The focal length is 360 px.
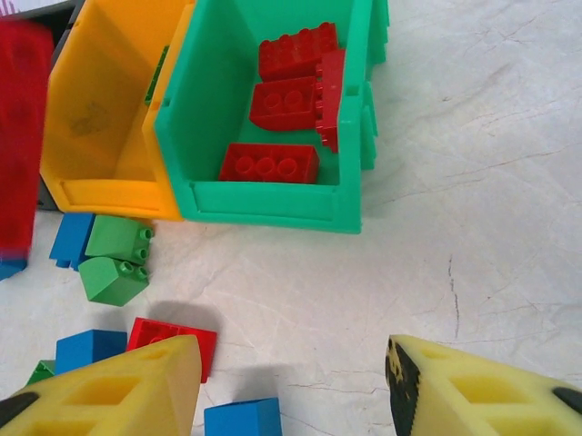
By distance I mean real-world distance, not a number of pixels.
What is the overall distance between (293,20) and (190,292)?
22.1cm

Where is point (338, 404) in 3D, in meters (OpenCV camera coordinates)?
(0.029, 0.104, 0.199)

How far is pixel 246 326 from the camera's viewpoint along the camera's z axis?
0.23 meters

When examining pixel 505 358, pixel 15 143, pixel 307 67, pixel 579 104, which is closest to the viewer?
pixel 15 143

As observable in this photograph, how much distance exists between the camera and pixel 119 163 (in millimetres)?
324

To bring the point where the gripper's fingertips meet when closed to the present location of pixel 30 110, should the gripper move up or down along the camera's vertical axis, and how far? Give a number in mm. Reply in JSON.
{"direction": "up", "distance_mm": 65}

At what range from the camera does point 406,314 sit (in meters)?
0.20

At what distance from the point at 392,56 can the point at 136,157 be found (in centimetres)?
23.1

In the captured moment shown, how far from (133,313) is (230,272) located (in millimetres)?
85

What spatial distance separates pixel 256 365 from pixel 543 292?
0.544 ft

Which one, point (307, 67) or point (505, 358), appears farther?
point (307, 67)

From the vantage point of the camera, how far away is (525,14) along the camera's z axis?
243 mm

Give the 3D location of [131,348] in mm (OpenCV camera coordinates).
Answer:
(-102, 85, 233)

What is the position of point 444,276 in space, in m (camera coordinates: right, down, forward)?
(0.090, 0.033, 0.203)

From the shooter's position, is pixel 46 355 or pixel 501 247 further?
pixel 46 355

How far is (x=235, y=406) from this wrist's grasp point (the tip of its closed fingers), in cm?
11.7

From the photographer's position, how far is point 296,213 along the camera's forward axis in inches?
8.28

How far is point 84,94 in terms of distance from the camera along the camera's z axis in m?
0.29

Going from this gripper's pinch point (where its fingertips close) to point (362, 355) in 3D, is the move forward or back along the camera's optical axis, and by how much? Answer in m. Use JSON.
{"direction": "forward", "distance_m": 0.111}

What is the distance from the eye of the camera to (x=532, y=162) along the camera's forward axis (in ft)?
0.69

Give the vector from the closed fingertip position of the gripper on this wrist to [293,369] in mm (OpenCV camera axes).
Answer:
(2, 55, 121)

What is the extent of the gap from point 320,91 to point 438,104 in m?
0.08

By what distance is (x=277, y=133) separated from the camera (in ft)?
0.90

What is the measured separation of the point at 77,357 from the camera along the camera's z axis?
232 mm

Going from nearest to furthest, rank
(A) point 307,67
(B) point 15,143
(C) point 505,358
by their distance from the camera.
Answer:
(B) point 15,143
(C) point 505,358
(A) point 307,67

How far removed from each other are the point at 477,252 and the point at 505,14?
175mm

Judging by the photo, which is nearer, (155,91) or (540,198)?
(540,198)
